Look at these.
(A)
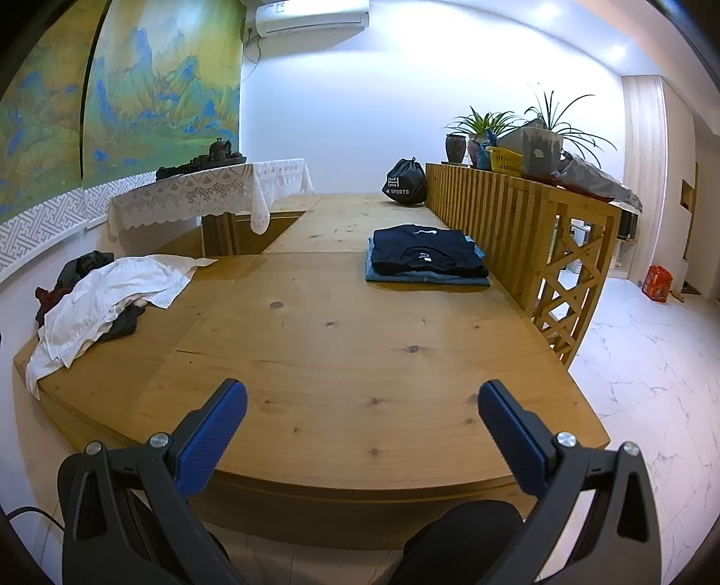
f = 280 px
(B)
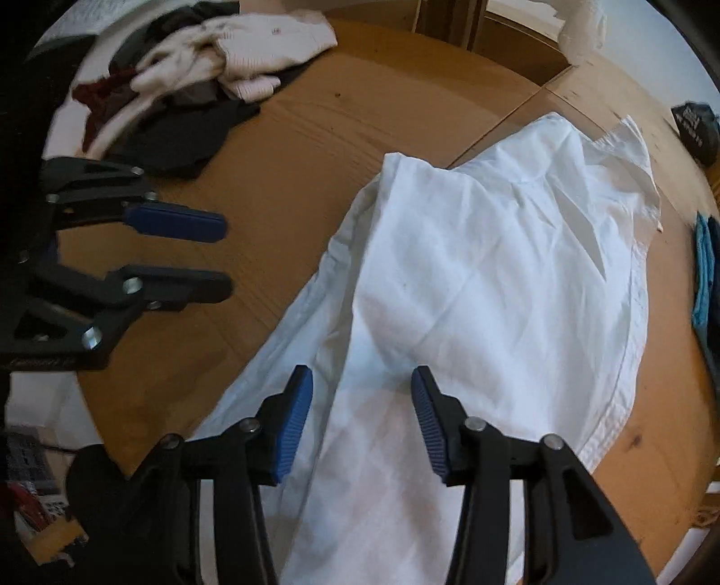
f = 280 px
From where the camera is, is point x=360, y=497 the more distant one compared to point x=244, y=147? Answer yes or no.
no

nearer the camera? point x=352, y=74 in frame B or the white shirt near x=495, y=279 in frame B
the white shirt near x=495, y=279 in frame B

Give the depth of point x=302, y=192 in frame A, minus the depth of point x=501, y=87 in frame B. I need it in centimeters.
111.9 centimeters

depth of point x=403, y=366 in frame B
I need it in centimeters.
12.3 centimeters

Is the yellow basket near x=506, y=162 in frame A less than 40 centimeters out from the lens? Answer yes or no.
no

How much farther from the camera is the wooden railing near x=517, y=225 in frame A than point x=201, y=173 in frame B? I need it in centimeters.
34.8 centimeters

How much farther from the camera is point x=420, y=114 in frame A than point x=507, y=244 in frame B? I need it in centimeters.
156.0 centimeters

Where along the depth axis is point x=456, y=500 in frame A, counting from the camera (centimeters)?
23.8 centimeters

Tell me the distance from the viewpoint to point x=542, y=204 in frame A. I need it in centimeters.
44.5 centimeters

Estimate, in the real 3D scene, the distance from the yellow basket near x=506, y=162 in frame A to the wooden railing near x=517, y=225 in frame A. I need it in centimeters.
29.8 centimeters

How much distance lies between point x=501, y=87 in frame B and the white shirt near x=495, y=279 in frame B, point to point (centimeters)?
30.1 centimeters

